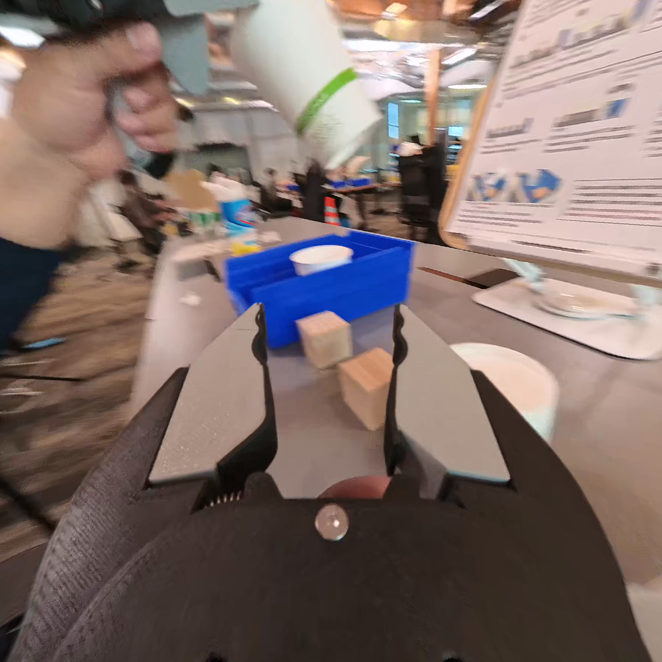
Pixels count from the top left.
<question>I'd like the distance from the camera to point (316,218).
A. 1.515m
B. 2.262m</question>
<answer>B</answer>
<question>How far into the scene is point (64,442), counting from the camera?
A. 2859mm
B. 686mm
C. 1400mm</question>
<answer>C</answer>
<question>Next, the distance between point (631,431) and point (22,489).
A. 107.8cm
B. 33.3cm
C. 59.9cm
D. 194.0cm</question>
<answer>D</answer>
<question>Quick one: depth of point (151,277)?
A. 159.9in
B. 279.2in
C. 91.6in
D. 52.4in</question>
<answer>A</answer>
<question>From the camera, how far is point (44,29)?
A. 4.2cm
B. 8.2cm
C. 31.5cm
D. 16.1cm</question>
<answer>D</answer>
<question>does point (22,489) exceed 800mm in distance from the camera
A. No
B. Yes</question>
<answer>B</answer>
